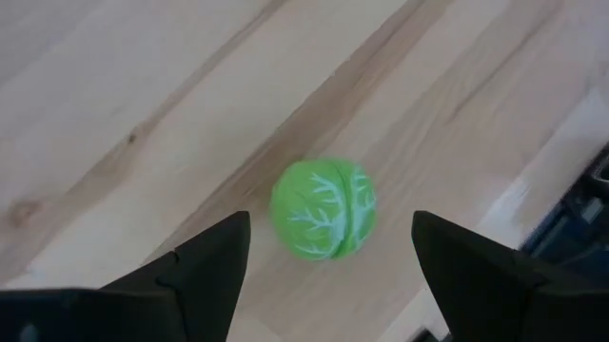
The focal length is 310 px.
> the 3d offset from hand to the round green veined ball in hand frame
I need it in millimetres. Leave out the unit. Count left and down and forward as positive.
(+4, +0, +24)
